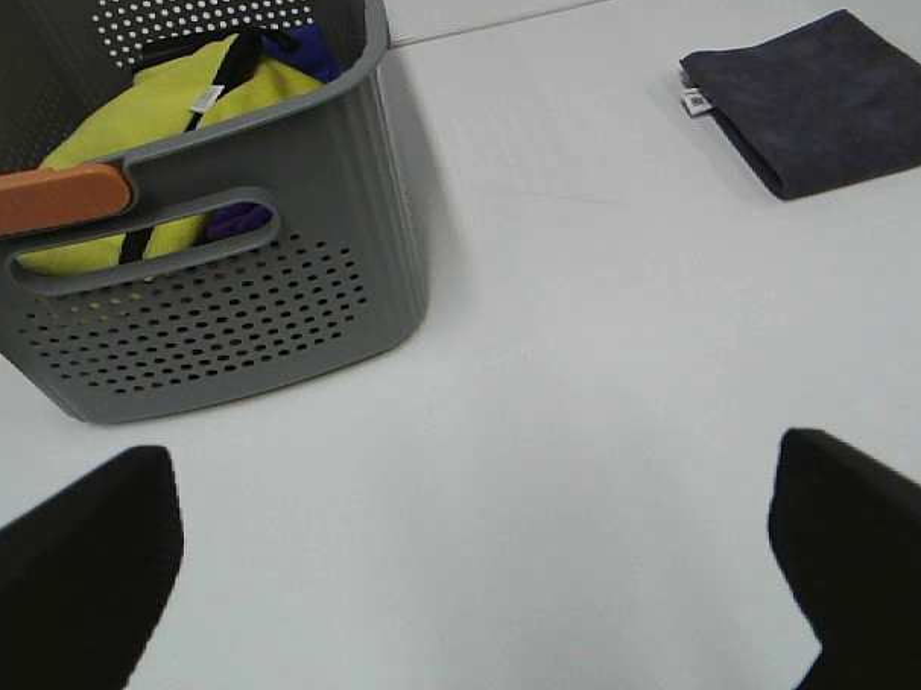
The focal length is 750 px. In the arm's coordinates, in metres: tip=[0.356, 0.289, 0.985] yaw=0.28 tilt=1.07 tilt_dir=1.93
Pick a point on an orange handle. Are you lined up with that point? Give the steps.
Orange handle: pixel (55, 199)
Going straight down, the gripper lands: below the picture
Error right in the picture ≈ -0.168 m
Error up in the picture ≈ 0.161 m
Picture right, in the arm's axes = (cos(yaw), sin(yaw)) = (cos(0.28), sin(0.28)) = (0.961, 0.276)
Picture up, in the arm's axes = (-sin(yaw), cos(yaw)) = (-0.276, 0.961)
Move = error right × picture right + error up × picture up = -0.168 × (0.961, 0.276) + 0.161 × (-0.276, 0.961) = (-0.206, 0.108) m
Target = tip + move = (0.356, 0.289) + (-0.206, 0.108) = (0.150, 0.397) m
Distance to move = √((-0.206)² + 0.108²) = 0.233 m
Lined up (within 0.02 m)? 0.233 ≥ 0.02, so no
